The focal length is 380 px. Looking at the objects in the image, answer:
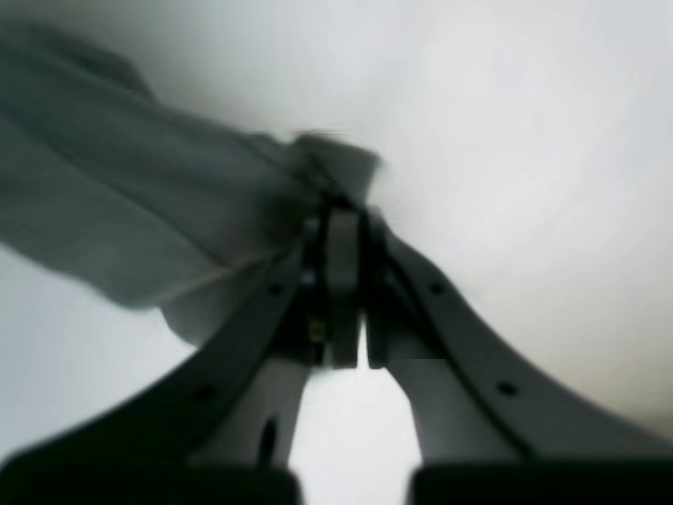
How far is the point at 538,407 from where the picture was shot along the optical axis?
5.2 centimetres

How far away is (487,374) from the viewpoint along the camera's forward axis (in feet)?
0.19

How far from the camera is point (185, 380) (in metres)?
0.06

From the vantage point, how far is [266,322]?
2.97 inches
